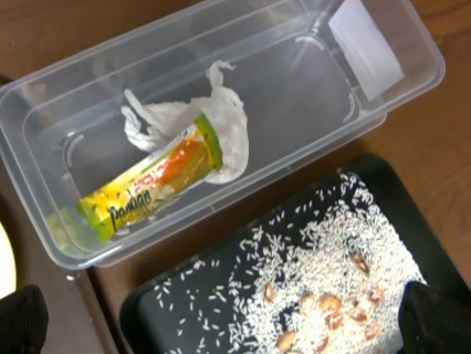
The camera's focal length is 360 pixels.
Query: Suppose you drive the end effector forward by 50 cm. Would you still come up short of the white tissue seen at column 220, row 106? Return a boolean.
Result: false
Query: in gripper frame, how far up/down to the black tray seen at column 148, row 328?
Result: down 7 in
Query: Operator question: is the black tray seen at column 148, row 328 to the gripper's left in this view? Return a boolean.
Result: true
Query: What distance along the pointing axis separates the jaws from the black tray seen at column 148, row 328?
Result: 6 in
